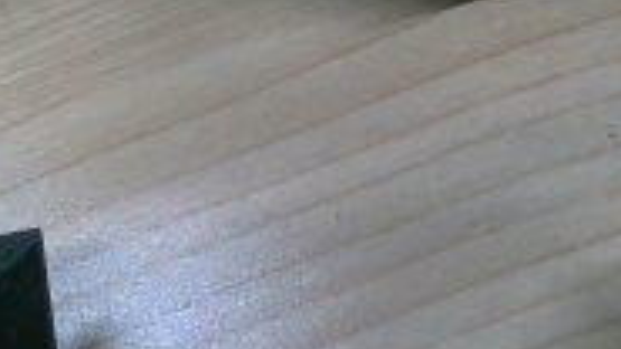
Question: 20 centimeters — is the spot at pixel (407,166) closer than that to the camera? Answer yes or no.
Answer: Yes

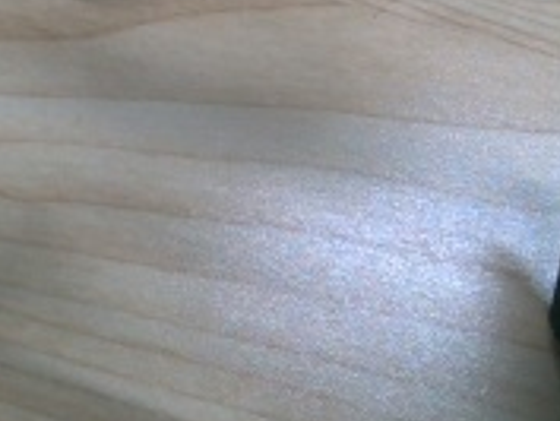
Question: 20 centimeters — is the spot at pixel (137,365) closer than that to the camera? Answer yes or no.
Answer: Yes

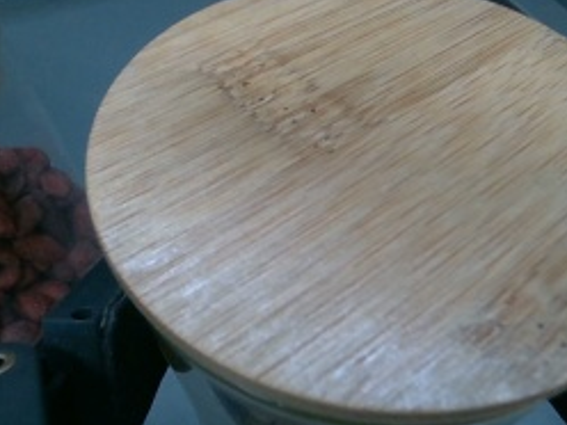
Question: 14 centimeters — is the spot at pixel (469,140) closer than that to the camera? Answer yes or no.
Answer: Yes

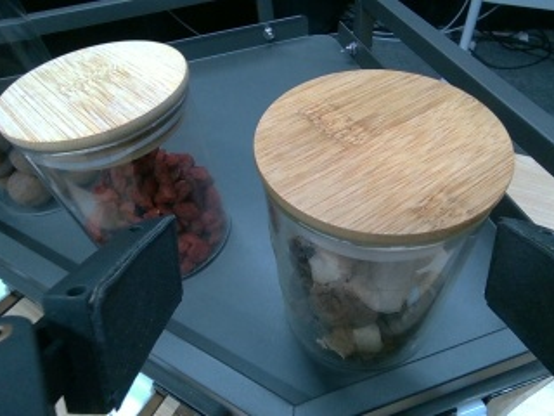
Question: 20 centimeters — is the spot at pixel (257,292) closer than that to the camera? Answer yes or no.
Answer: Yes

